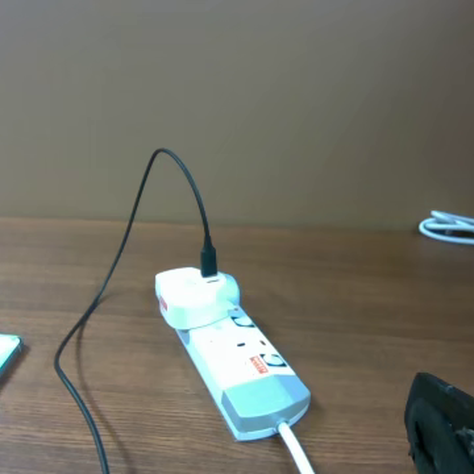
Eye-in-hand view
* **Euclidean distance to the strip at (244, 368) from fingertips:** 24.9cm
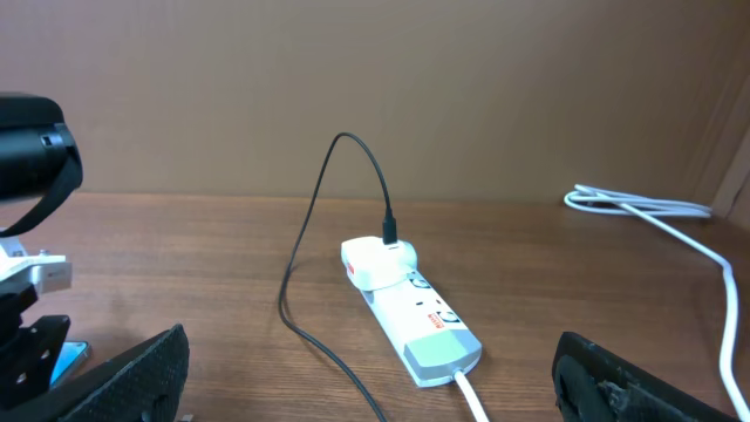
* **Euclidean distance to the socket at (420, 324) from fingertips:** 24.9cm
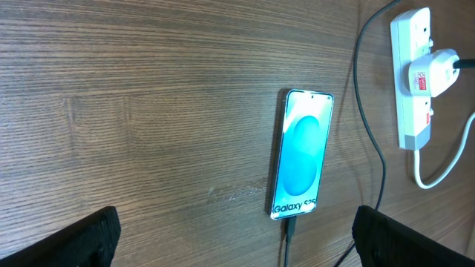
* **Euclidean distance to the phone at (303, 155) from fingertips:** 19.3cm
